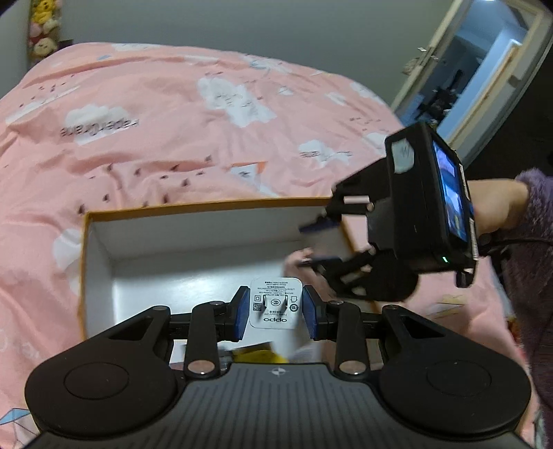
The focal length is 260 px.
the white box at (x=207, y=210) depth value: 0.27m
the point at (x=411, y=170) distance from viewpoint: 0.15m
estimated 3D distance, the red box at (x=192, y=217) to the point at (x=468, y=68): not in view
